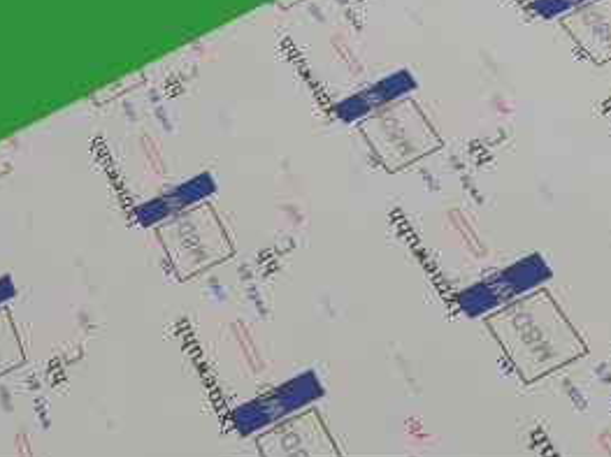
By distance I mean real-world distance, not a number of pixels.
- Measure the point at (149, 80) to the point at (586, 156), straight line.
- 10.8 centimeters.
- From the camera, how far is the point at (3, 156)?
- 25.9 centimeters.
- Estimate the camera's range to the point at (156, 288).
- 24.0 centimeters.
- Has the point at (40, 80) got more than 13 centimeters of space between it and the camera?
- Yes.
